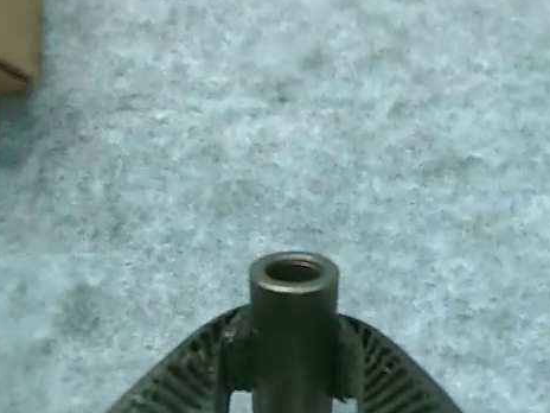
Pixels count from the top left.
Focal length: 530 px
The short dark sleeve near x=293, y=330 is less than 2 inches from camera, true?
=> nope
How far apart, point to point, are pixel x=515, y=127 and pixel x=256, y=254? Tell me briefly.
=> The distance of pixel x=515, y=127 from pixel x=256, y=254 is about 3.1 inches.
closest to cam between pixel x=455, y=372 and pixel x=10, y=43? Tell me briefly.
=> Checking pixel x=455, y=372 against pixel x=10, y=43, the one with less depth is pixel x=455, y=372.
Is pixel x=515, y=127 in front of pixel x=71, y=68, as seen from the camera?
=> yep
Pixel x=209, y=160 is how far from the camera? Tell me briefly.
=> Measured from the camera, pixel x=209, y=160 is 6.4 inches away.
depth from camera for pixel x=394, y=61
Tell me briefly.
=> Pixel x=394, y=61 lies at roughly 6.0 inches from the camera.
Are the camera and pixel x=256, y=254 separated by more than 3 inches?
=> yep
